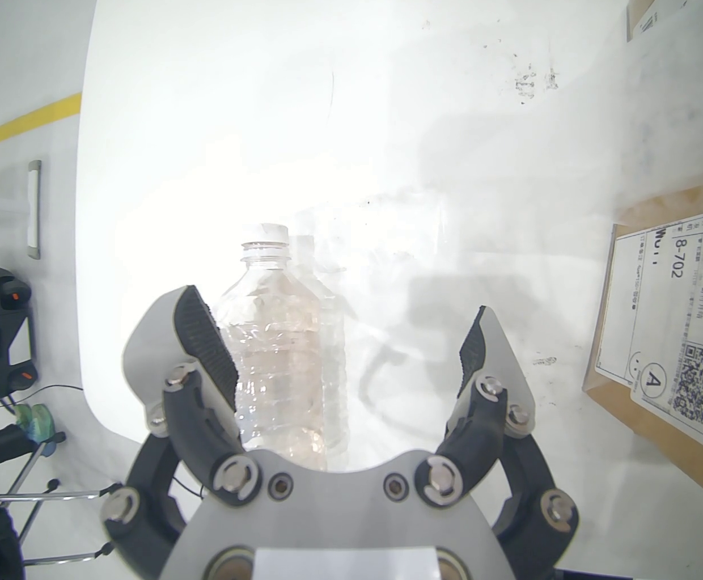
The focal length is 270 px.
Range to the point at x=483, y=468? It's roughly 65 millimetres from the lens.
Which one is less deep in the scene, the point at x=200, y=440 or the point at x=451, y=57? The nearer one is the point at x=200, y=440.
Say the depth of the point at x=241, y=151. 205 millimetres, roughly.
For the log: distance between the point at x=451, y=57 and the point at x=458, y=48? I get 7 millimetres.
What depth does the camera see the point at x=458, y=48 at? Estimated at 164 millimetres.
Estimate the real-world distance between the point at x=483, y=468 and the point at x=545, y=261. It comes to 142 millimetres.
